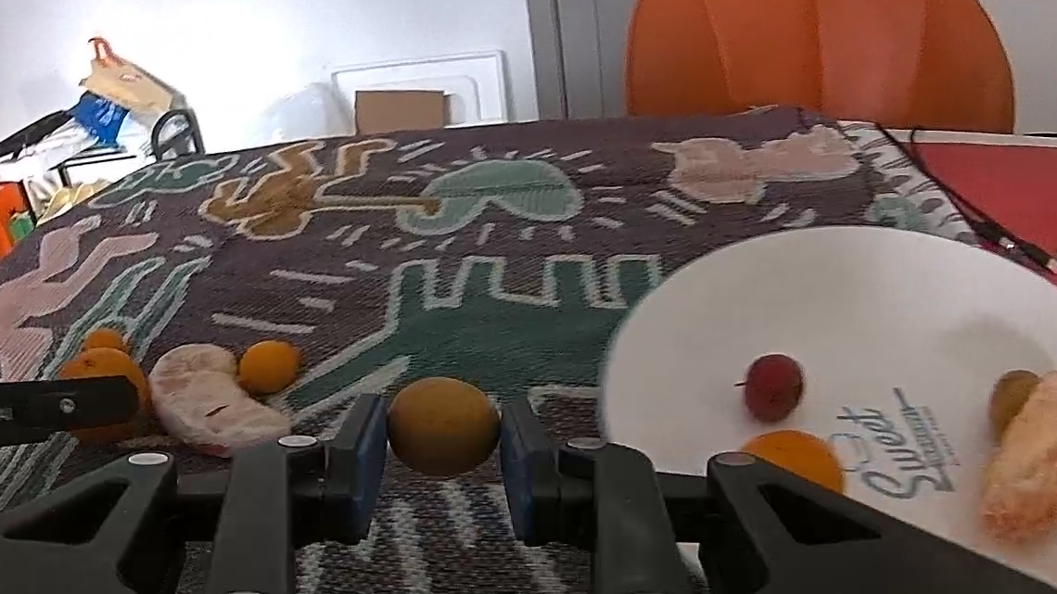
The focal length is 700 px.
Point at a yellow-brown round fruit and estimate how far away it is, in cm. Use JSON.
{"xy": [441, 422], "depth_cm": 12.3}
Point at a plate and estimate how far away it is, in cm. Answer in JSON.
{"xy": [900, 326], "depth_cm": 24.3}
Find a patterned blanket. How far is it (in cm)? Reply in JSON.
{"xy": [493, 259], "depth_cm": 37.2}
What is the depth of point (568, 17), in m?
1.644
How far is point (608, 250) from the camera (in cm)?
36.4
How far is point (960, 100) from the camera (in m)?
0.615
